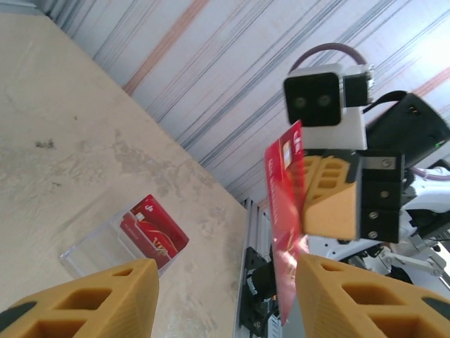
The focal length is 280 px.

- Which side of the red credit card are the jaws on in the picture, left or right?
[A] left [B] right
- [B] right
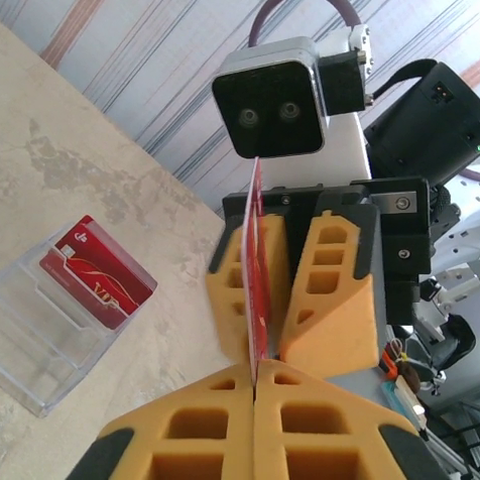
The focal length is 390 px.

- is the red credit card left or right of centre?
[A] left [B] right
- [A] left
